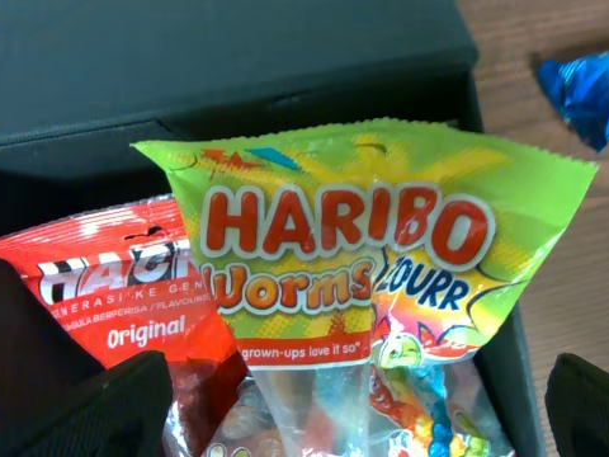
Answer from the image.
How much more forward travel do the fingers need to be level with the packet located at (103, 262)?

Approx. 0.073 m.

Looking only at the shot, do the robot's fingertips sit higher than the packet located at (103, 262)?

No.

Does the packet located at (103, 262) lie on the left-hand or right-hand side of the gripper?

Left for the packet located at (103, 262).

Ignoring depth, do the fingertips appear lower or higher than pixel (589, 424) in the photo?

The fingertips are higher in the photo.

